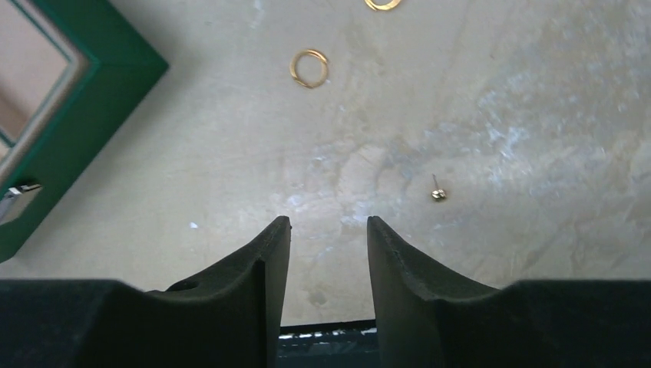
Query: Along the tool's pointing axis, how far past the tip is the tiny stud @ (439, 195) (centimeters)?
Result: ~5.0 centimeters
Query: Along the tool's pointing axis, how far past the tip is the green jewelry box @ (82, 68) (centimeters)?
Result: ~6.2 centimeters
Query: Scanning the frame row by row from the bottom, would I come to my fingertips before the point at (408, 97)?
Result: yes
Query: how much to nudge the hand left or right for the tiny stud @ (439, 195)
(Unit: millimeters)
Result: 71 millimeters right
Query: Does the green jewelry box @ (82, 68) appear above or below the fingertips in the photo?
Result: above
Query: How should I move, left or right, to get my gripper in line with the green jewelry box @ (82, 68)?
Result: left
